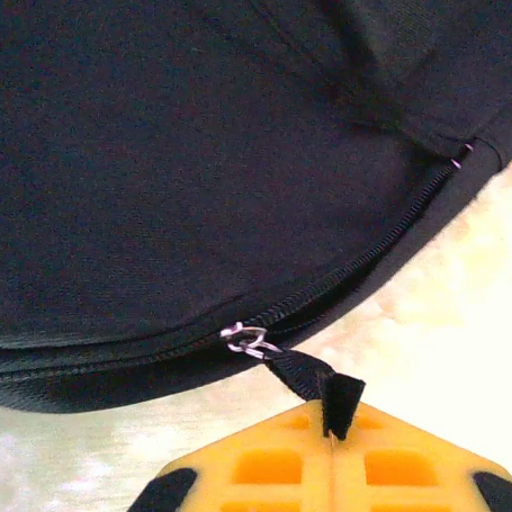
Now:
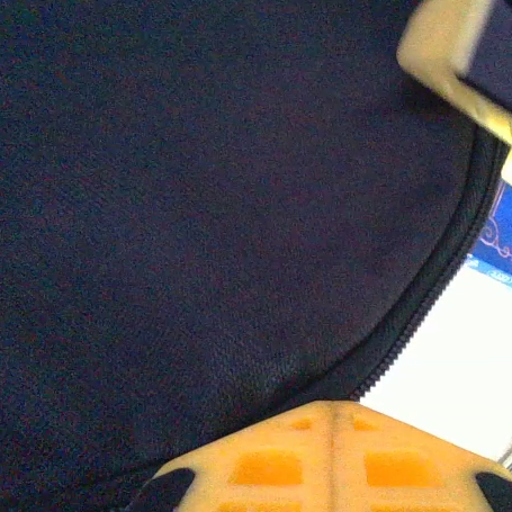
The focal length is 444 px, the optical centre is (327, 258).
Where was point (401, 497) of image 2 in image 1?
on the gripper
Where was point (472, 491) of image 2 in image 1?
on the gripper
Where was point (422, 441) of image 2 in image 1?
on the gripper
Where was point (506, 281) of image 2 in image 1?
out of view
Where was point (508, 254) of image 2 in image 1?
out of view
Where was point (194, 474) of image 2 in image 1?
on the gripper
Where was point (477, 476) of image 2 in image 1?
on the gripper
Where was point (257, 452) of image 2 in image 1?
on the gripper
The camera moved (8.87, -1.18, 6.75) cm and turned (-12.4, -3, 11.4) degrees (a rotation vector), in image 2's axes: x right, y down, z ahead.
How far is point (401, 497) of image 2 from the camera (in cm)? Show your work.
Match in image 1: it moves with the camera, so can't triangulate
Estimated depth ≈ 5.8 cm
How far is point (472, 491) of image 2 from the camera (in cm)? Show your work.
Match in image 1: it moves with the camera, so can't triangulate
Estimated depth ≈ 5.9 cm
